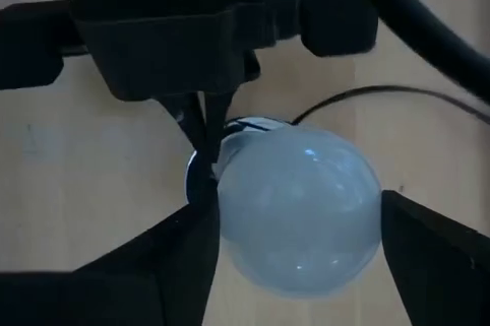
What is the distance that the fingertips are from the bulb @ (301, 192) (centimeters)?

That's about 0.3 cm.

